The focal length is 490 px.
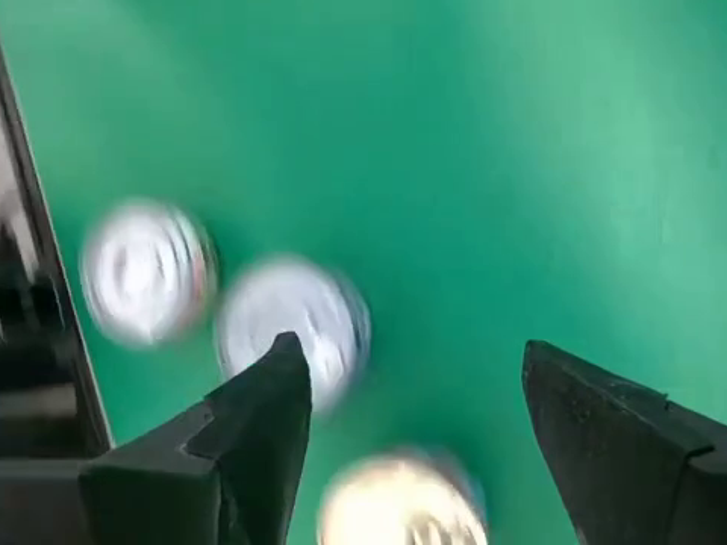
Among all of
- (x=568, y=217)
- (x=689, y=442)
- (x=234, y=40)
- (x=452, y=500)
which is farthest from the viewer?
(x=234, y=40)

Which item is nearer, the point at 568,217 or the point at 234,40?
the point at 568,217

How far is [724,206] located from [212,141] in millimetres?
290

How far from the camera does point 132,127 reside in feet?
1.142

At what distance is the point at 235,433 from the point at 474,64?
9.91 inches

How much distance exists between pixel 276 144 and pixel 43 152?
0.205 m

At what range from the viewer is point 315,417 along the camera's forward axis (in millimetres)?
290

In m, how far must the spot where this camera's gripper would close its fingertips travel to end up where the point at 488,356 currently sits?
0.158

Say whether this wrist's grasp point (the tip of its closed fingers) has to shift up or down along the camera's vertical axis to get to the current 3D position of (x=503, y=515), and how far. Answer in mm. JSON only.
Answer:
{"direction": "down", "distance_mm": 107}

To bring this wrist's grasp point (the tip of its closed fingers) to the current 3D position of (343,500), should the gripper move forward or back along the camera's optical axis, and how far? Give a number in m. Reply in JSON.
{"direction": "forward", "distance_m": 0.125}

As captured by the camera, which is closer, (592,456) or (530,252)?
(592,456)

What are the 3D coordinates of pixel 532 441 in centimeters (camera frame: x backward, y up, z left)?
(-24.6, -8.6, -8.6)

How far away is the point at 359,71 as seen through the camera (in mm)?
288

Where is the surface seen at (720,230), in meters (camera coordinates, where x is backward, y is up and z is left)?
(-0.220, 0.019, -0.165)

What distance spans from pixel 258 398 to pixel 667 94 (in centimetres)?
24.7

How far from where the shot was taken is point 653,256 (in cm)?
22.9

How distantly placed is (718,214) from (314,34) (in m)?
0.241

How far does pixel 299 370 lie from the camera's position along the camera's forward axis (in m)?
0.090

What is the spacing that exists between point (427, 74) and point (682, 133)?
132 millimetres

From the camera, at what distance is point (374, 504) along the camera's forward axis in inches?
8.99

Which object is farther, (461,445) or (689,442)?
(461,445)

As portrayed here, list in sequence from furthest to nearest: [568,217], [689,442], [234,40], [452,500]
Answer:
[234,40] → [568,217] → [452,500] → [689,442]

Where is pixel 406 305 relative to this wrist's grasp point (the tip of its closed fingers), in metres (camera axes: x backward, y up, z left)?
(-0.164, 0.001, -0.011)

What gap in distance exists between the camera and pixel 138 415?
33.9 cm

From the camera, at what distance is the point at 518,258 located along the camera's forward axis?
252mm

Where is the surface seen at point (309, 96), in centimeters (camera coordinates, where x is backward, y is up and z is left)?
(-29.9, 10.7, 3.2)

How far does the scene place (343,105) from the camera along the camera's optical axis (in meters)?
0.291
